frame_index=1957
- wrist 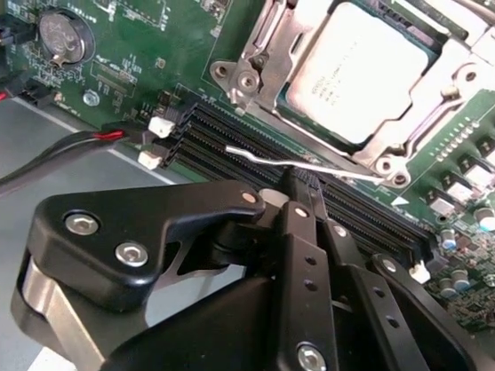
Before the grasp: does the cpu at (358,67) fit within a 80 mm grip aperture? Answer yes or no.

yes

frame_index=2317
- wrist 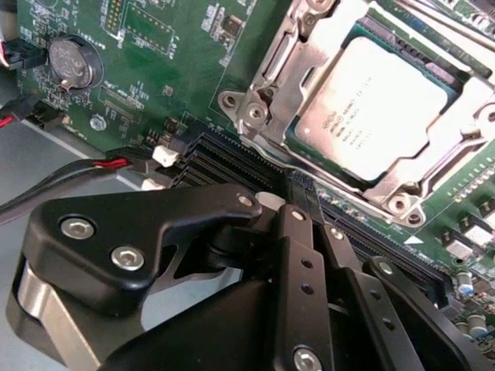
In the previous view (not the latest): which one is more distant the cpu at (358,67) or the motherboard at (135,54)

the motherboard

